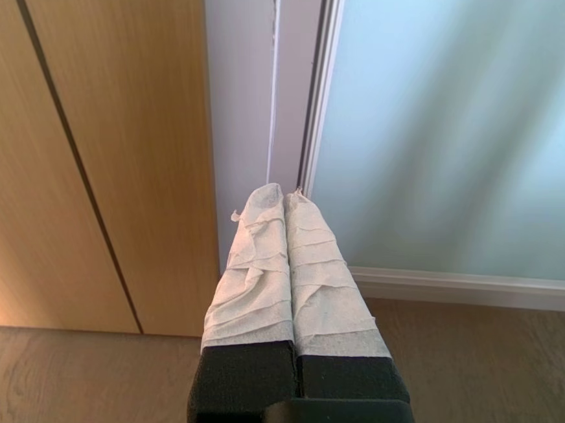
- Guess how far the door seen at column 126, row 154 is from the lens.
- 475mm.
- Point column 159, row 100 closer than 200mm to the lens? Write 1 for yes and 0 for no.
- 0
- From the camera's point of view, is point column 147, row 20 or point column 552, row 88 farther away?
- Point column 552, row 88.
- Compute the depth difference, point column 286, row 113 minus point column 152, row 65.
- 204mm.
